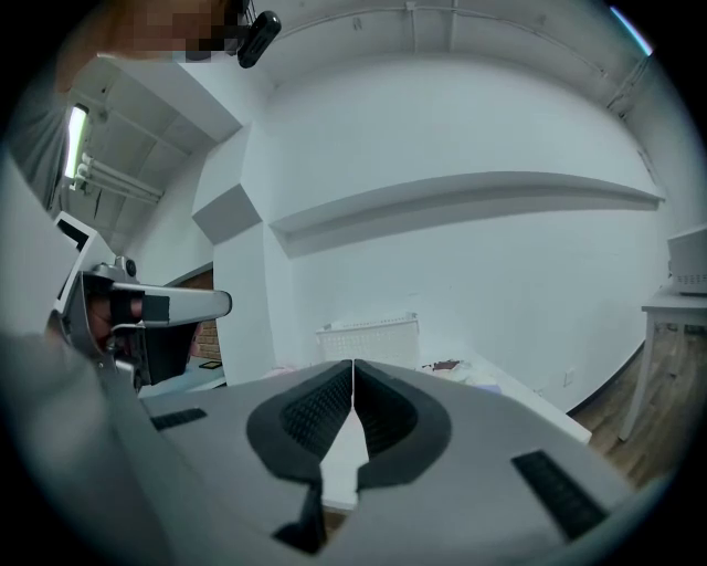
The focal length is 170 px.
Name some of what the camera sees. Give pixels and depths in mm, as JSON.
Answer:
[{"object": "basket", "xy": [367, 333], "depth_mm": 493}]

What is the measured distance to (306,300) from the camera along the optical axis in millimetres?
820

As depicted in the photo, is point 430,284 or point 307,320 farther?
point 307,320

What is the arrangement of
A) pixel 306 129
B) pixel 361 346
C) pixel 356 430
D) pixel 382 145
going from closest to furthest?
pixel 356 430 < pixel 361 346 < pixel 382 145 < pixel 306 129

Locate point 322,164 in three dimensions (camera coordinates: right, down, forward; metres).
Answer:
(-0.145, -0.549, 0.684)

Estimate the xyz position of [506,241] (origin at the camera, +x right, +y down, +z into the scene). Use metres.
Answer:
(0.740, -0.189, 0.623)

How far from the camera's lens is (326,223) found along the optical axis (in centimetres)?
83.3

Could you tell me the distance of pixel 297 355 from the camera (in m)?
0.764

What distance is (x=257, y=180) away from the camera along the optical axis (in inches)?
26.85

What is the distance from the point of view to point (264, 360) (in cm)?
63.1

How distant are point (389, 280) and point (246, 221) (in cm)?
73.2

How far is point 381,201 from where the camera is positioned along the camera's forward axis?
72.0cm

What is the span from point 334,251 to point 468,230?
2.160 ft

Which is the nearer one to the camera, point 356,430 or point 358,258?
point 356,430

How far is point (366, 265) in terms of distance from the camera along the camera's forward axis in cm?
76.9

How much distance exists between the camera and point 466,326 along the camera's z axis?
642 millimetres

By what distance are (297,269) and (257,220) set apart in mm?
311

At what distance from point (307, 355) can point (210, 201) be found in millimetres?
908
